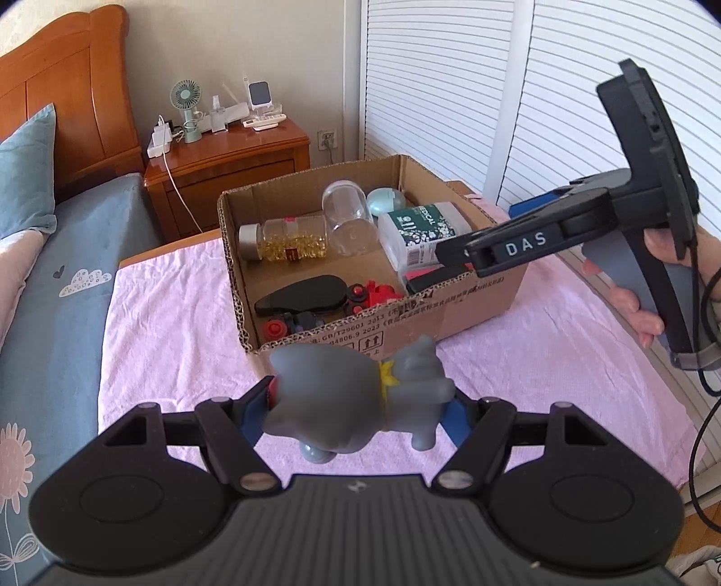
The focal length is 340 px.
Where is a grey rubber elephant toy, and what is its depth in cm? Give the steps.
Position in the image: (334, 397)
Edges: (271, 406), (454, 394)
Size in pixels = sqrt((454 - 271)^2 + (406 - 394)^2) = 183 px
True size ≈ 6.7 cm
Distance = focal length * true size / size in pixels = 340 * 6.7 / 183 = 12.4 cm
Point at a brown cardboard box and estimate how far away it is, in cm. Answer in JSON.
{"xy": [467, 299], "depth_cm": 26.8}
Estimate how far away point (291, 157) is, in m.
0.873
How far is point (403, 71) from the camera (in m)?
0.867
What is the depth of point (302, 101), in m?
1.122
